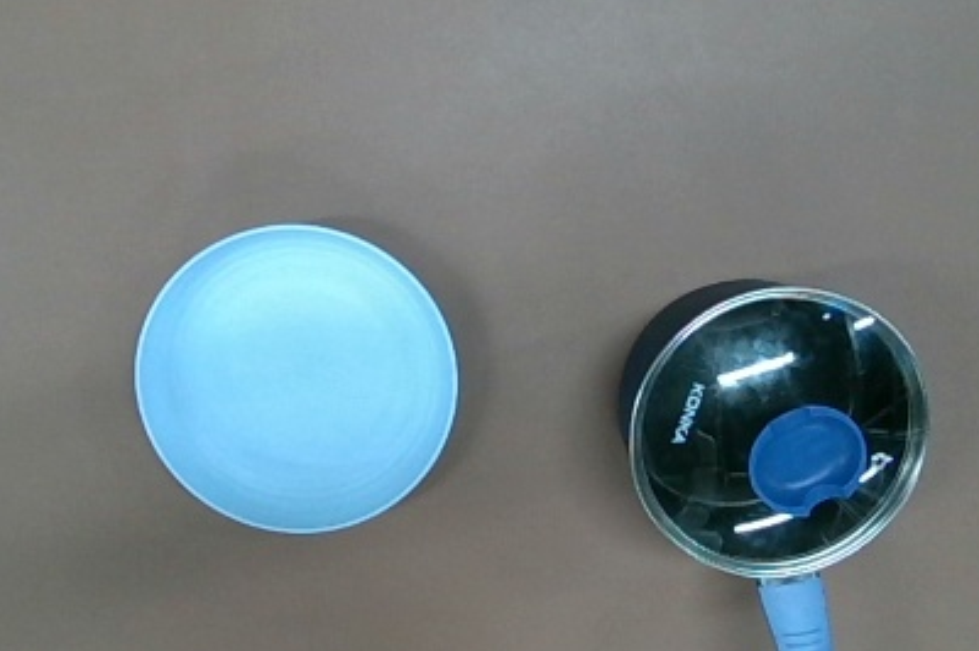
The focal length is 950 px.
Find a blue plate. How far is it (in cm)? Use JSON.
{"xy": [297, 358], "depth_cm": 61.3}
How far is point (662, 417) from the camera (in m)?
0.529
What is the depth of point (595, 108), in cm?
57.9
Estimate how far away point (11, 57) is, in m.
0.570
